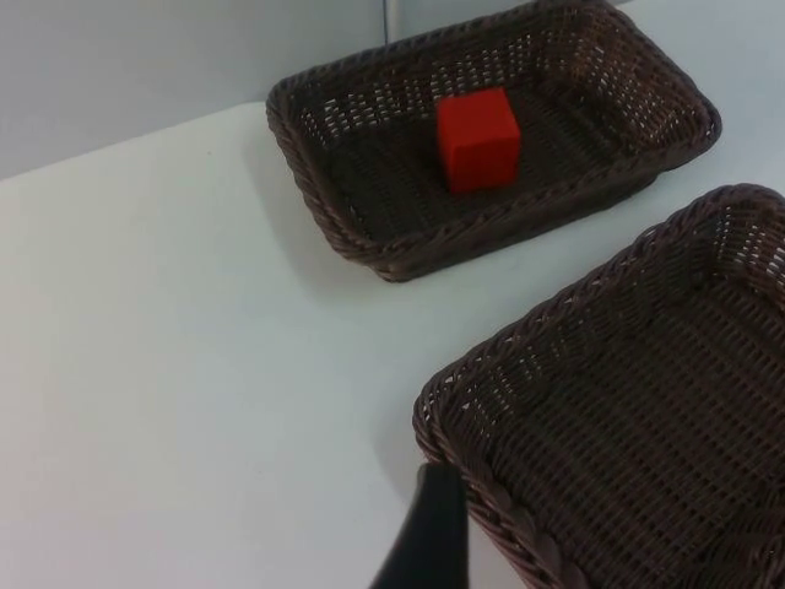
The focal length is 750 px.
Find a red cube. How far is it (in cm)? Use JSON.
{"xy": [478, 125], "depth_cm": 53.3}
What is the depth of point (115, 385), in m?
0.505
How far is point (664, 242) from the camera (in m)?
0.478
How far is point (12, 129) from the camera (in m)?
0.584
